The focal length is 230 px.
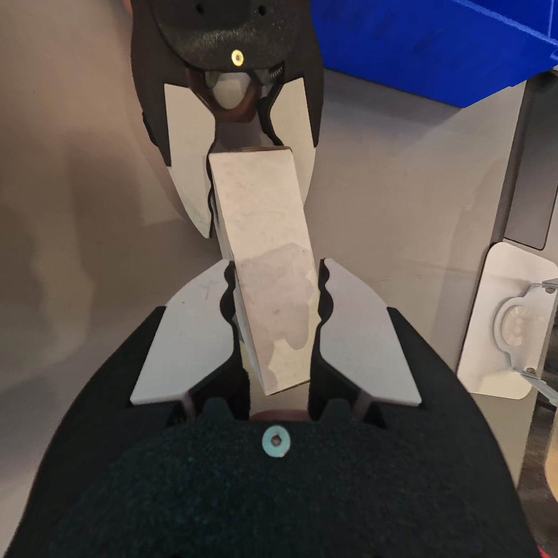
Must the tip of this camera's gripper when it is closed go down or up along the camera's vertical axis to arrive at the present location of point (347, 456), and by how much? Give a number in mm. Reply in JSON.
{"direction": "down", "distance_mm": 45}

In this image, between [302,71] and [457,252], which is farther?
[457,252]

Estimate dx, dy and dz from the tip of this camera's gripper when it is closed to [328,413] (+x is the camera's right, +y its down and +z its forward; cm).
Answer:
(1.3, 4.3, -8.6)

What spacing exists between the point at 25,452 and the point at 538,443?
2454mm

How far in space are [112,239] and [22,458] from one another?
0.210 metres

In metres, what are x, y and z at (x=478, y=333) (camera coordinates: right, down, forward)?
(0.293, 0.080, 0.343)

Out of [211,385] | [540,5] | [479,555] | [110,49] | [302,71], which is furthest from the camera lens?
[540,5]

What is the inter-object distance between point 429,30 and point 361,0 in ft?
0.224

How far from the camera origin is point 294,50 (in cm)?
13.3

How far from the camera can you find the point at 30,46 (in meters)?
0.190

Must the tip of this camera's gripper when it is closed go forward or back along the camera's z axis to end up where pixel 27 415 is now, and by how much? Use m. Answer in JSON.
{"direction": "forward", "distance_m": 0.064}

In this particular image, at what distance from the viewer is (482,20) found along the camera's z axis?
19.0 centimetres

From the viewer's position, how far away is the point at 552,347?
1440mm

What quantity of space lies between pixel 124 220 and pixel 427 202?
13.88 inches

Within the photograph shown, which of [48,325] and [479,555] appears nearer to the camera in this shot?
[479,555]

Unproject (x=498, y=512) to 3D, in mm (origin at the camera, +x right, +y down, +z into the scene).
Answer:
(41, 43, 43)

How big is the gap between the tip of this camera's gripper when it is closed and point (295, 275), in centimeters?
1.6

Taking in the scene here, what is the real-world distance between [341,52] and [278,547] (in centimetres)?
34.3

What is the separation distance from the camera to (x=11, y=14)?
0.608ft

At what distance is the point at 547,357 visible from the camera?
145.0 cm

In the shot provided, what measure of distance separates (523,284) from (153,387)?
0.509m

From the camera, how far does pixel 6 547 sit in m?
0.210

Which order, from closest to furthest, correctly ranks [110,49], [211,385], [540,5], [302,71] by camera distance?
[211,385]
[302,71]
[110,49]
[540,5]

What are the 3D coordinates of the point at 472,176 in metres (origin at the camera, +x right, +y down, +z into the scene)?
(0.267, -0.142, 0.324)

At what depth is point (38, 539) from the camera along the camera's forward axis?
4.0 centimetres

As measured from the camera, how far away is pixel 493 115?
0.326 meters

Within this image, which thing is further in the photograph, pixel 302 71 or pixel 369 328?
pixel 302 71
